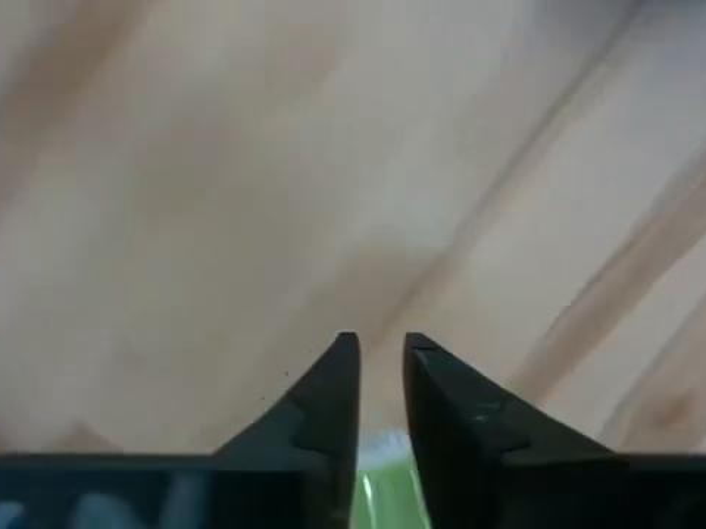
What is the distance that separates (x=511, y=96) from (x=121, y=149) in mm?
154

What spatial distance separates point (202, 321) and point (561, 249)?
14.9cm

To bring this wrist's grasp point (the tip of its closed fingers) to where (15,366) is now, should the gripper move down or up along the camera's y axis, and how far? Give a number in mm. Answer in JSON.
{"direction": "down", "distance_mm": 20}

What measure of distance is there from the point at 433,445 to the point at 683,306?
0.177 metres

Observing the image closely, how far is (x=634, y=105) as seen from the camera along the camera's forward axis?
0.196 metres

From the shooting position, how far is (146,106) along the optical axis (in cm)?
17.9

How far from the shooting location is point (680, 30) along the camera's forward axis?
195 mm

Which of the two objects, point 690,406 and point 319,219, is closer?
point 319,219

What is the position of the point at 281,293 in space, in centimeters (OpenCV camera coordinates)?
(-2.9, 1.1, 19.0)

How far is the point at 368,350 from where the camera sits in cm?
19.5

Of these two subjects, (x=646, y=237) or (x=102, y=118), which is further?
(x=646, y=237)

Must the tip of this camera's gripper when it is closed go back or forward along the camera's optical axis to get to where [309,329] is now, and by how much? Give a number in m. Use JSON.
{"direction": "forward", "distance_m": 0.082}

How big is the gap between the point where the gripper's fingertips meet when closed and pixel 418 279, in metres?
0.088

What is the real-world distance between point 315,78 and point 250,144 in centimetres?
3.6

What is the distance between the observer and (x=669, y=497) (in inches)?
1.42

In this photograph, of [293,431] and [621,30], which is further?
[621,30]

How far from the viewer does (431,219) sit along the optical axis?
19.3cm

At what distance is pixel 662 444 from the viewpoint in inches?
8.26

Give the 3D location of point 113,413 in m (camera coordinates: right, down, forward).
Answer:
(-0.096, 0.060, 0.187)

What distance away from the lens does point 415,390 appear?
9.1 centimetres

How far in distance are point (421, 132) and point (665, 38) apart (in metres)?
0.107

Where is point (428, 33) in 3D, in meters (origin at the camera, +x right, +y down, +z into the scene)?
(0.029, -0.090, 0.187)

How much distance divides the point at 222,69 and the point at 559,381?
0.612 ft

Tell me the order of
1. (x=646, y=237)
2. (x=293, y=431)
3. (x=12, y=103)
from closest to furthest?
1. (x=293, y=431)
2. (x=12, y=103)
3. (x=646, y=237)

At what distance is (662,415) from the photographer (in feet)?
0.684

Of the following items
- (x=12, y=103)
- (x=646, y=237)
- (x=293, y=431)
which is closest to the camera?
(x=293, y=431)

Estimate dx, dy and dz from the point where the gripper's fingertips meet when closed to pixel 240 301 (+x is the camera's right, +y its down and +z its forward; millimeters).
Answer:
(-52, -5, 79)
